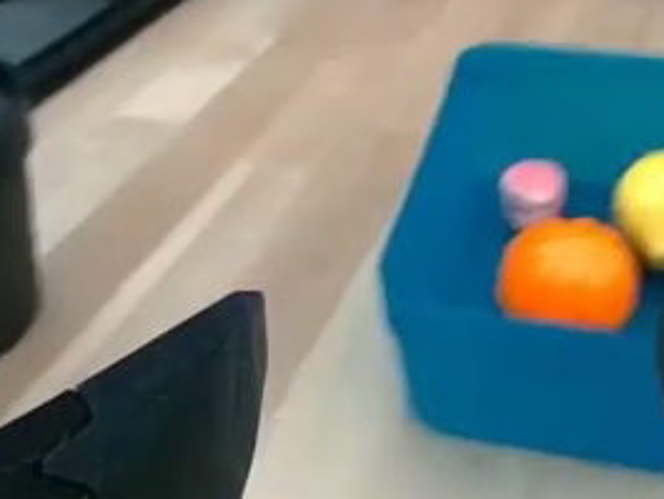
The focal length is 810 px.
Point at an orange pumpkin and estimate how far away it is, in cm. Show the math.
Pixel: (572, 274)
Edge pixels: (503, 261), (639, 281)
Size in the image = sqrt((639 - 503)**2 + (281 - 261)**2) = 137 px
Physical size ~ 5.0 cm
Depth = focal length * physical size / size in the image = 810 * 5.0 / 137 = 29.6 cm
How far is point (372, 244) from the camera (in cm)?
36.9
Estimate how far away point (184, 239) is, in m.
0.377
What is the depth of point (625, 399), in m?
0.242
